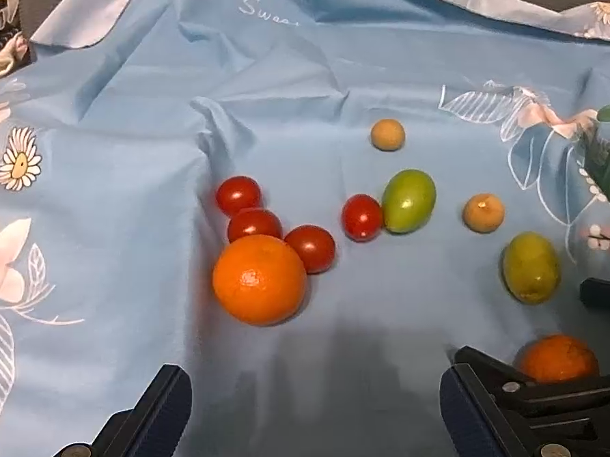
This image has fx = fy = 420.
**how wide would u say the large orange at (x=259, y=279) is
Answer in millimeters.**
45 mm

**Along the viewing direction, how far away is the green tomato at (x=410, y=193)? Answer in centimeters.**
25.0 cm

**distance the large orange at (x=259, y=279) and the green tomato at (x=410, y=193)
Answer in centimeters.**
11.2 cm

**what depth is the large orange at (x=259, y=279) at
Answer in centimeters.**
19.2 cm

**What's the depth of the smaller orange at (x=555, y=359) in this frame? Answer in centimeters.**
17.0 cm

